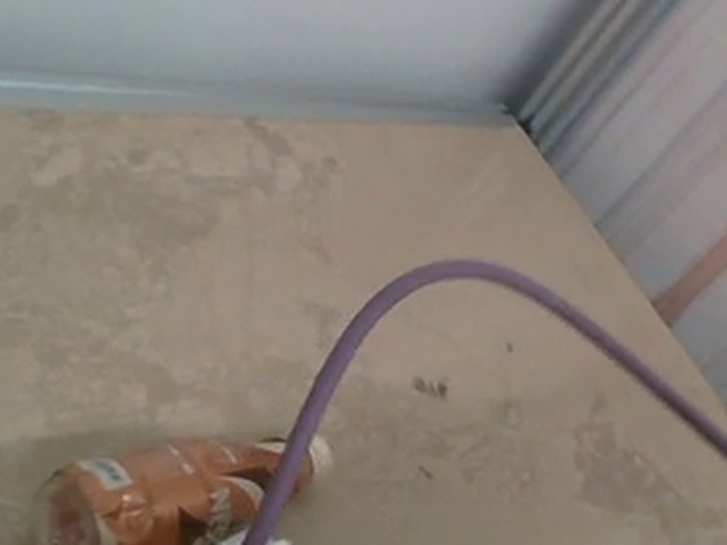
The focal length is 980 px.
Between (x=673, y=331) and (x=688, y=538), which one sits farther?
(x=673, y=331)

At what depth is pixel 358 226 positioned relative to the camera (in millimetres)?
772

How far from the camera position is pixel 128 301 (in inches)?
24.14

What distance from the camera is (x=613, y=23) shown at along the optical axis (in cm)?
98.5

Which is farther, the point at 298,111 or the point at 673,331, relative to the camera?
the point at 673,331

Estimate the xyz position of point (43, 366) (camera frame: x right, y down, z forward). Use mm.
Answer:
(-173, 51, 555)

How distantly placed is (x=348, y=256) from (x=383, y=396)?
0.13 m

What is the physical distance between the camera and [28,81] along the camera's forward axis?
27.83 inches

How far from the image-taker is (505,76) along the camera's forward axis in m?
1.09

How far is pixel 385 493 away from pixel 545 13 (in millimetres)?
623

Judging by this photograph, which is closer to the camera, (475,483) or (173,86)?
(475,483)

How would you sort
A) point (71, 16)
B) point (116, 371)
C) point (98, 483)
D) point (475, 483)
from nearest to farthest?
point (98, 483) < point (116, 371) < point (475, 483) < point (71, 16)

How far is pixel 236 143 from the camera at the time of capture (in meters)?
0.77

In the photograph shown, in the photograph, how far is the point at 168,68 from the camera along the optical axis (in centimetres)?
84.6

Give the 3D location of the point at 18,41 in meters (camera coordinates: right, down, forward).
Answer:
(-0.256, -0.173, 0.756)

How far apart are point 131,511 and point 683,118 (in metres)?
0.70

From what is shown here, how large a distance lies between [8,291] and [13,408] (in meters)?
0.08

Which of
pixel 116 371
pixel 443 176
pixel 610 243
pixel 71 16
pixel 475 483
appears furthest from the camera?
pixel 610 243

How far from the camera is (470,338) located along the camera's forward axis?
2.454ft

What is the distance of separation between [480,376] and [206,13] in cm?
37.3

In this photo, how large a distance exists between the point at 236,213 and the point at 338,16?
26.8cm

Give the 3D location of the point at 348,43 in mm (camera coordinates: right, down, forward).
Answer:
(-13, -216, 924)

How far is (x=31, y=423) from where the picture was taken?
52.9 cm
